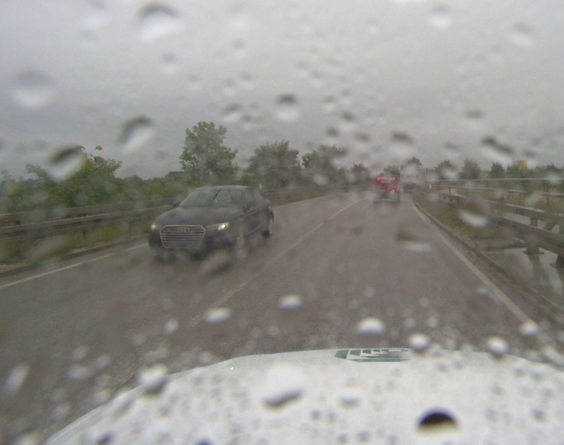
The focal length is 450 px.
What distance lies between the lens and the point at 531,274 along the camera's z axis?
630 centimetres

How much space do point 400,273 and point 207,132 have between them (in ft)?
78.0

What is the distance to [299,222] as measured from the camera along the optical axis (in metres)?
17.1

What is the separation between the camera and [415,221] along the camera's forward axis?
17.2m

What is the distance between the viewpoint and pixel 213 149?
30.5 meters

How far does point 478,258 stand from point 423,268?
4.99 ft

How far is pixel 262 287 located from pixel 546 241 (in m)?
4.43

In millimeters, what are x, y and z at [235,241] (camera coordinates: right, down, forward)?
(-905, 387, 9919)

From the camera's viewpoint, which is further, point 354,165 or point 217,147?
point 354,165

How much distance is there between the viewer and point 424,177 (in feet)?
210

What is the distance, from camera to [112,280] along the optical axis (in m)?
8.10

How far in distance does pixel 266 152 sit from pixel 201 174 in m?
14.3

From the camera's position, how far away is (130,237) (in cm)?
1313

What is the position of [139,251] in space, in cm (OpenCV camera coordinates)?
(-305, 59, 1089)

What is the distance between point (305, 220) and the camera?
57.9 feet

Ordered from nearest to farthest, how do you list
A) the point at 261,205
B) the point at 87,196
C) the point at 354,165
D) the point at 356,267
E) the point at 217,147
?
the point at 356,267
the point at 261,205
the point at 87,196
the point at 217,147
the point at 354,165

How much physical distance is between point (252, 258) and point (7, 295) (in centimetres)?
388

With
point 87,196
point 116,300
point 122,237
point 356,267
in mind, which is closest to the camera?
point 116,300

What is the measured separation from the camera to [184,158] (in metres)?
29.4

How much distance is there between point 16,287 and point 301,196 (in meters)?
28.2

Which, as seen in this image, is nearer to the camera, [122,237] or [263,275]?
[263,275]

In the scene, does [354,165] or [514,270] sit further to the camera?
[354,165]

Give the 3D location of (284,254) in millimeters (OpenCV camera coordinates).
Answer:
(121, 663, 9709)
